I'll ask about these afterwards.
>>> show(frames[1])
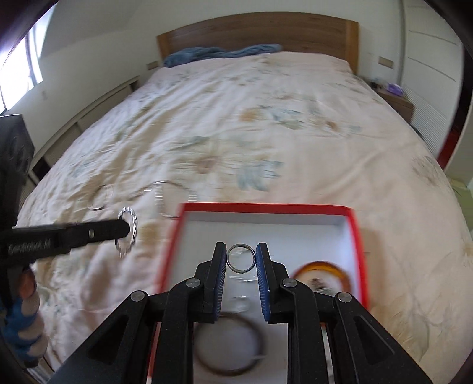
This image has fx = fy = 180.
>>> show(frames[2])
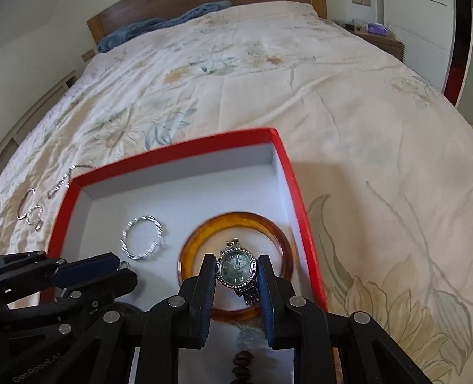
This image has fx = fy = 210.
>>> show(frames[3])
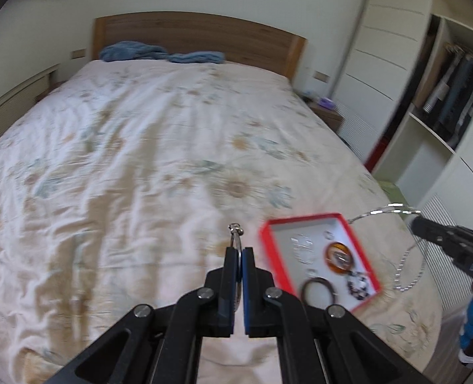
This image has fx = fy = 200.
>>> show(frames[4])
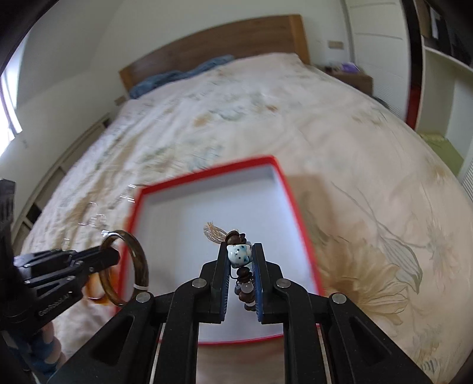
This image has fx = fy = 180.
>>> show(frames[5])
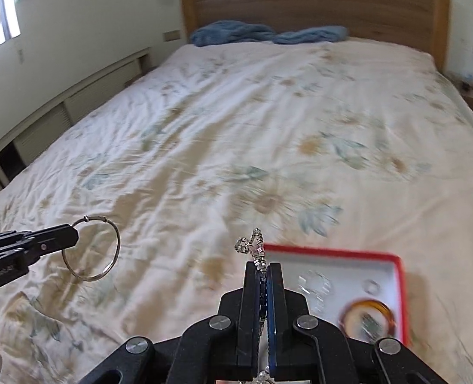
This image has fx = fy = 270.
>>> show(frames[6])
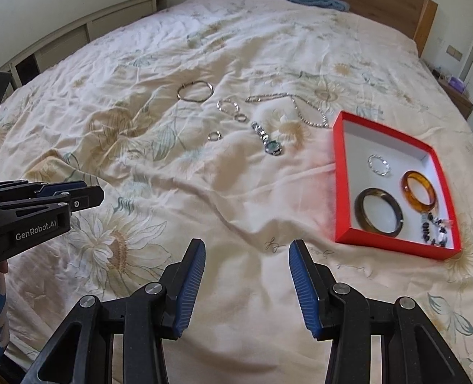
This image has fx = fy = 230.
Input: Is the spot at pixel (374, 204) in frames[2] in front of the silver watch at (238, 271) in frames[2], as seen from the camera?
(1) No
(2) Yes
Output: (1) No
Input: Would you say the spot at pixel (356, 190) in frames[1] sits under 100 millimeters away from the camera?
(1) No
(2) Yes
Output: (1) No
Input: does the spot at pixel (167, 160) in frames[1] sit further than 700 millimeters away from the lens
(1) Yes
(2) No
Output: (2) No
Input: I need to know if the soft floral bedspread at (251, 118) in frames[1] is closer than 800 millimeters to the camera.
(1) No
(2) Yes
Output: (2) Yes
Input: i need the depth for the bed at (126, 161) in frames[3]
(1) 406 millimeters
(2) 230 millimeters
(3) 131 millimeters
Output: (1) 406 millimeters
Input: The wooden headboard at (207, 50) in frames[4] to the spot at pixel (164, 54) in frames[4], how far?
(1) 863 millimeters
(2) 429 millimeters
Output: (2) 429 millimeters
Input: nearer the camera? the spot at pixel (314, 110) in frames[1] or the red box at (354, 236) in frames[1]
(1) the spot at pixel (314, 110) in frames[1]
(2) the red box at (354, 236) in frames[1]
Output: (2) the red box at (354, 236) in frames[1]
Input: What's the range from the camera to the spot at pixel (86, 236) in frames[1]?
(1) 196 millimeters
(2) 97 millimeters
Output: (2) 97 millimeters
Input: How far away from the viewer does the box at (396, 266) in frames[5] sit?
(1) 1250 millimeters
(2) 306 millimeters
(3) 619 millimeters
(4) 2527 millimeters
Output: (2) 306 millimeters
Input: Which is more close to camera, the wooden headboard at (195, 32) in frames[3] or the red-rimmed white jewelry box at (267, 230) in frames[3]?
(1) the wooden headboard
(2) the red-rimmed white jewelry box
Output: (2) the red-rimmed white jewelry box
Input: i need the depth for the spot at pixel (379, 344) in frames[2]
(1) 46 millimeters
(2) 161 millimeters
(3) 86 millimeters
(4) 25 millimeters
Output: (1) 46 millimeters
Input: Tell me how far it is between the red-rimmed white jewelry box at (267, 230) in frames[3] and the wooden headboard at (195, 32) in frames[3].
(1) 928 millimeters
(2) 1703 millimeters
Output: (2) 1703 millimeters
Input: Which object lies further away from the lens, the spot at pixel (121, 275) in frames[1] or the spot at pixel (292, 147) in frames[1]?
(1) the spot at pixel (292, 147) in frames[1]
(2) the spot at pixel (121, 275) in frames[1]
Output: (1) the spot at pixel (292, 147) in frames[1]
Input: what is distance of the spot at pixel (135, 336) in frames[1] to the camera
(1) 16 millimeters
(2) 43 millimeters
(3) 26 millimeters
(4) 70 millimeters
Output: (2) 43 millimeters
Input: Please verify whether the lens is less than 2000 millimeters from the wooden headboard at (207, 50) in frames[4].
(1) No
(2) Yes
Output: (2) Yes
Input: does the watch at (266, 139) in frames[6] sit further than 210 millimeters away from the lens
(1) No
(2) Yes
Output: (2) Yes
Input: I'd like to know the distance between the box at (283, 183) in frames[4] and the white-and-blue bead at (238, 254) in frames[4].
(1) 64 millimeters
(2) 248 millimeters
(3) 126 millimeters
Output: (3) 126 millimeters
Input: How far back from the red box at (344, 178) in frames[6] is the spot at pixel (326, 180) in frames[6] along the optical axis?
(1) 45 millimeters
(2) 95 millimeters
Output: (1) 45 millimeters
